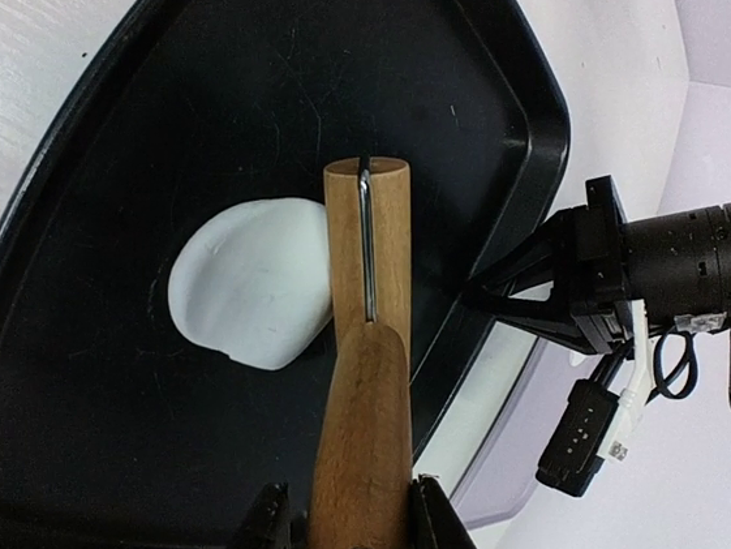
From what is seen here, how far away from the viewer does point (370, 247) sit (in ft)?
0.48

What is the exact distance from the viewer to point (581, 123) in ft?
1.07

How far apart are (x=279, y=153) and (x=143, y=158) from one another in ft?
0.17

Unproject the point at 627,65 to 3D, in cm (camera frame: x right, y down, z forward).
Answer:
(27.2, -21.4, 37.5)

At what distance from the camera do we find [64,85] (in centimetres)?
10.8

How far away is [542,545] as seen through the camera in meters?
0.52

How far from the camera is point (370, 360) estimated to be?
0.418ft

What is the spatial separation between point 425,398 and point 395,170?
0.16 metres

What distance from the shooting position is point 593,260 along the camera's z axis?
0.18m

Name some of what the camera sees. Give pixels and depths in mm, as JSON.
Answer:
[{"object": "wooden roller", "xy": [368, 241], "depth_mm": 147}]

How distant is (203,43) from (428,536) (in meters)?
0.15

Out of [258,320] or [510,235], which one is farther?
[510,235]

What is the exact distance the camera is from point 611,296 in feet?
0.58

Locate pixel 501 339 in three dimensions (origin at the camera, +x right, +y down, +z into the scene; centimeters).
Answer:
(10.3, 4.9, 32.6)

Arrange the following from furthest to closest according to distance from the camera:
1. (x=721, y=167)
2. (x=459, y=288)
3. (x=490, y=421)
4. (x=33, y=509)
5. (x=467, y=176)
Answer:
(x=721, y=167), (x=490, y=421), (x=459, y=288), (x=467, y=176), (x=33, y=509)

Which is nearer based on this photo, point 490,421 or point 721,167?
point 490,421

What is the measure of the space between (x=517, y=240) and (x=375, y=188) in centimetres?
15.3

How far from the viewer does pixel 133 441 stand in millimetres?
157
